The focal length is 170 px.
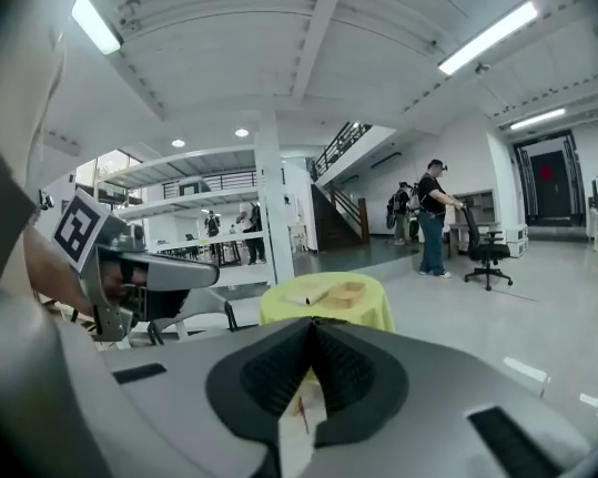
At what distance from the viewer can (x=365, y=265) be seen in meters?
2.52

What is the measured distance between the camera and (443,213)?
6.369 ft

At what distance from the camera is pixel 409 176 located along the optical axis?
369.8 cm

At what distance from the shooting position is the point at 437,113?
1999mm

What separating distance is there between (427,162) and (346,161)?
229.7 centimetres

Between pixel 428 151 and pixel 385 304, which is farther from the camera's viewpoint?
pixel 428 151

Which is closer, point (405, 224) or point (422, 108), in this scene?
point (422, 108)

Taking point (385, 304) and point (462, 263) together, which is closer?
point (385, 304)

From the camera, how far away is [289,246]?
6.691 ft

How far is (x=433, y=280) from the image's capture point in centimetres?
208.5

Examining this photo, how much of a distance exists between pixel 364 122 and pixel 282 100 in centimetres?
140.0

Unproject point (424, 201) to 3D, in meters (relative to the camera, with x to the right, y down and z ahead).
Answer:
(1.814, -0.536, 2.013)

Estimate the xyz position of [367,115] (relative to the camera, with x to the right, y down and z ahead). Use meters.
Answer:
(1.072, -1.956, 2.132)

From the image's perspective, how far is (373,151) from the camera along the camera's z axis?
3.57 metres

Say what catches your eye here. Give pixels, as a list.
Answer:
- tray (342, 294)

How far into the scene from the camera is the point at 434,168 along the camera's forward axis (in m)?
1.96

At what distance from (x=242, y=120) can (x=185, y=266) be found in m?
2.61

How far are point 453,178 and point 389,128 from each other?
5.809ft
